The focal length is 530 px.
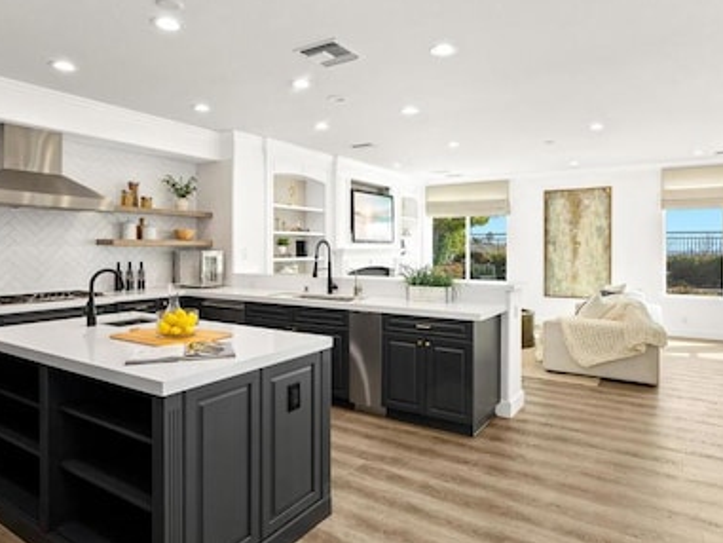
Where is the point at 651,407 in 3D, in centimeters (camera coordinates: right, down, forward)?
(252, 117, 458)

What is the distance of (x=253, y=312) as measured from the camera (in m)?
5.19

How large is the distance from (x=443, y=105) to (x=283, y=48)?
6.21 feet

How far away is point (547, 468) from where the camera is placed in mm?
3335

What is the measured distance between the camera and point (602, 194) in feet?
28.4

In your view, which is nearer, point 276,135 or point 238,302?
point 238,302

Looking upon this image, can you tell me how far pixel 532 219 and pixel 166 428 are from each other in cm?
842

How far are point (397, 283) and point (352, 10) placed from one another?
8.06 ft

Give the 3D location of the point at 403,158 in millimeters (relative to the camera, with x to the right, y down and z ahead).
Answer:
(627, -1690, 7819)

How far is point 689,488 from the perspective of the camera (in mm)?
3051

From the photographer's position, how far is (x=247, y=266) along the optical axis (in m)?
6.24

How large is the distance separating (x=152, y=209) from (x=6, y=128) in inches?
57.6

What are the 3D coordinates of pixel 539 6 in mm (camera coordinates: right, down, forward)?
(985, -1462, 2865)

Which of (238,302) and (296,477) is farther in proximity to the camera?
(238,302)

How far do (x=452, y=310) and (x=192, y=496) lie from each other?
2.41m

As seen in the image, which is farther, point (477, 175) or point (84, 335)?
point (477, 175)

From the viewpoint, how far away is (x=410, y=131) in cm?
604

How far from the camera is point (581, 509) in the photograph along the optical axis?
281 cm

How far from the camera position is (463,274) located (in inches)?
405

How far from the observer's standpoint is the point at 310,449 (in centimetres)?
262

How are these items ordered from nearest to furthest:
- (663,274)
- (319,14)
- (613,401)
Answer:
(319,14) → (613,401) → (663,274)

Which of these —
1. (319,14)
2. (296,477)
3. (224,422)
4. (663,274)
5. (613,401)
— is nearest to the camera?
(224,422)

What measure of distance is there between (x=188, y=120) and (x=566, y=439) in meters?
4.66
